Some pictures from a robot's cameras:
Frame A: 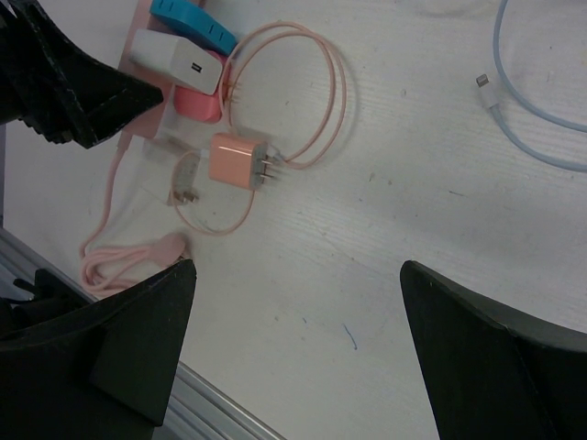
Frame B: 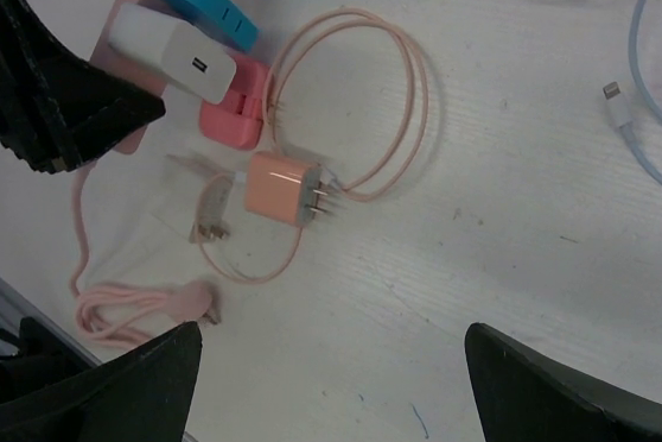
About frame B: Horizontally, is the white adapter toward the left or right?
left
